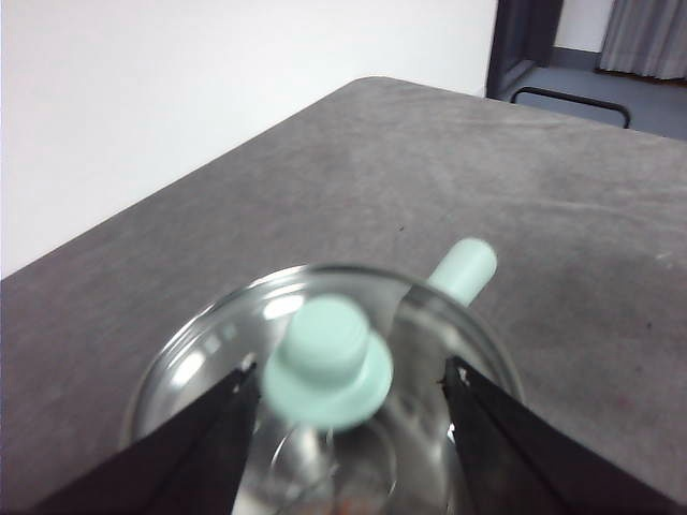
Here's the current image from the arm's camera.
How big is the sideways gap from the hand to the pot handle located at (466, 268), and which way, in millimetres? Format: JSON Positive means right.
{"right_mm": 69}
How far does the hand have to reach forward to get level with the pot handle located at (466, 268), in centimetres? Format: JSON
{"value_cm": 17.3}
